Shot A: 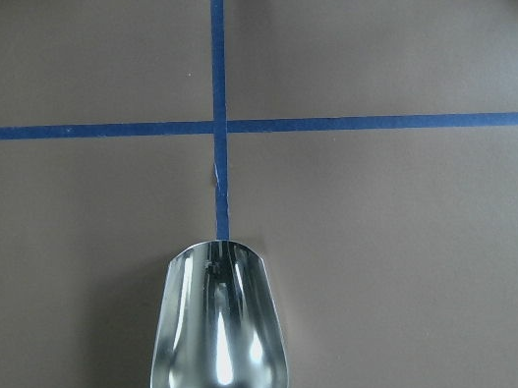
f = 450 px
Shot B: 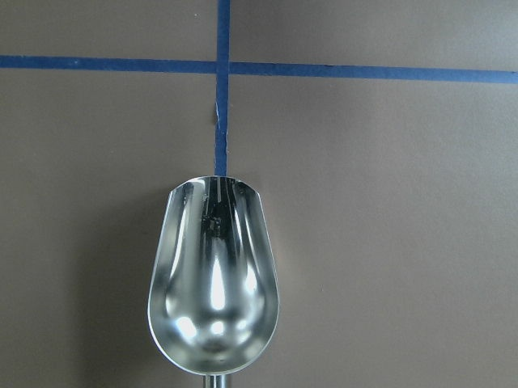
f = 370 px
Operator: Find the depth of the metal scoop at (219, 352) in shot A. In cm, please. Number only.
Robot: 34
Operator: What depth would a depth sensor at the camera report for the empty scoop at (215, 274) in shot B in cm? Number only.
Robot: 29
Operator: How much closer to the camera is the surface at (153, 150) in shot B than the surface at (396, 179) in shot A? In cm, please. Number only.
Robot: 5
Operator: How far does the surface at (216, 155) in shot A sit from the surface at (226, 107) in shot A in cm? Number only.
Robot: 4
